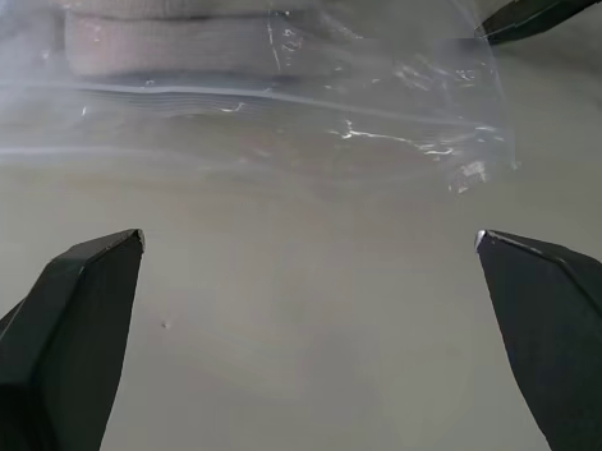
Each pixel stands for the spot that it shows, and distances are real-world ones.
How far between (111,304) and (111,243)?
0.011 meters

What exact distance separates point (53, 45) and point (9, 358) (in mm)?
225

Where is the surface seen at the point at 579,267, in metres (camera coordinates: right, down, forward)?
(0.042, 0.006, 0.078)

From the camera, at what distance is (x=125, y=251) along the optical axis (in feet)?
0.295

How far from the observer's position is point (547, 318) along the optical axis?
81mm

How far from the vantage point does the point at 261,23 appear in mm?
236

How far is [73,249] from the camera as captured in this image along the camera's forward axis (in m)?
0.082

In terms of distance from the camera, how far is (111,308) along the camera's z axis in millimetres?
80

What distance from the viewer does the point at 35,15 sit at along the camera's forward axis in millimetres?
243

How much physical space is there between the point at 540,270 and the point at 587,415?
0.074 feet

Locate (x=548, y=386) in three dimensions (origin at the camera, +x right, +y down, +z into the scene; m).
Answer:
(0.038, 0.025, 0.080)

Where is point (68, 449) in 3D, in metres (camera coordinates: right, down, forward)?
(-0.030, 0.029, 0.063)

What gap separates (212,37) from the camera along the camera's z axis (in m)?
0.227

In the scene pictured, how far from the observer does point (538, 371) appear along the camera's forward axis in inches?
3.26

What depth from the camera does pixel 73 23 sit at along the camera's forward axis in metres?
0.227
